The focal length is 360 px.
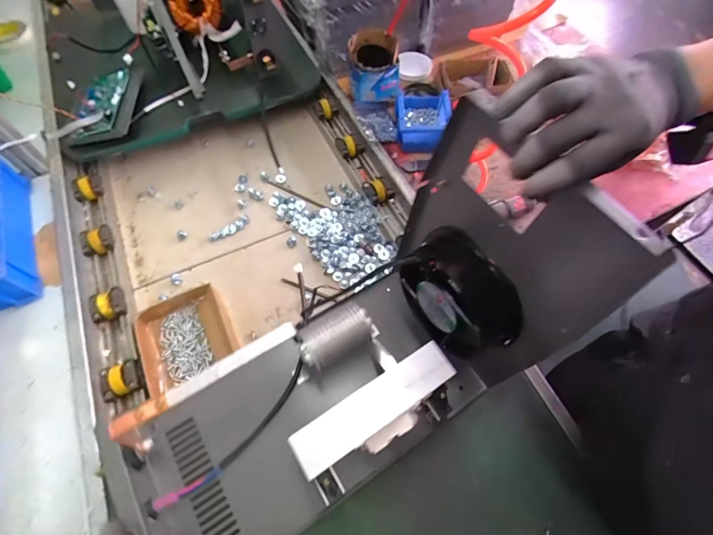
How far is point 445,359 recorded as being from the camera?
0.41 m

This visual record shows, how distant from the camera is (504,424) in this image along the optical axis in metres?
0.52

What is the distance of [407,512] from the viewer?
473 mm

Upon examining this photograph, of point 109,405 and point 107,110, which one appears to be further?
point 107,110

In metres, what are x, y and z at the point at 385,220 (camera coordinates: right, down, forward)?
(0.061, -0.097, 0.748)

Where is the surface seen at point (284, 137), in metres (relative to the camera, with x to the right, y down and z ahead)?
(-0.175, -0.313, 0.867)

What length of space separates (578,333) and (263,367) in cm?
45.0

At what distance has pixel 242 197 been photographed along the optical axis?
2.670ft

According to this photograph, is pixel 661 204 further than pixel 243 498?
Yes

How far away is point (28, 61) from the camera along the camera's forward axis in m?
0.99

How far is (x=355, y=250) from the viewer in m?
0.74

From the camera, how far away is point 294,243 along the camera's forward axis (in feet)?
2.49

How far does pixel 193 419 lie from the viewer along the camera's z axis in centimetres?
50.0

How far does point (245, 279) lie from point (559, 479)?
620 millimetres

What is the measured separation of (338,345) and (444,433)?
202mm

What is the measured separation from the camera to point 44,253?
2.141 feet

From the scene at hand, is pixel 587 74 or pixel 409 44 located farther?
pixel 409 44

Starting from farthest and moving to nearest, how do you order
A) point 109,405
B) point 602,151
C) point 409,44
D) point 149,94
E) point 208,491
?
point 409,44
point 149,94
point 109,405
point 208,491
point 602,151

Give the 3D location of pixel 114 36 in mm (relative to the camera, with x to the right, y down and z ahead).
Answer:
(-741, -706, 1096)

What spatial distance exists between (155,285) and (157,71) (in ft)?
1.80

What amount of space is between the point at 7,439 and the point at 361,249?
631 mm

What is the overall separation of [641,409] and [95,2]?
4.925ft

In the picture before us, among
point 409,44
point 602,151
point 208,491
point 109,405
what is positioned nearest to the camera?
point 602,151
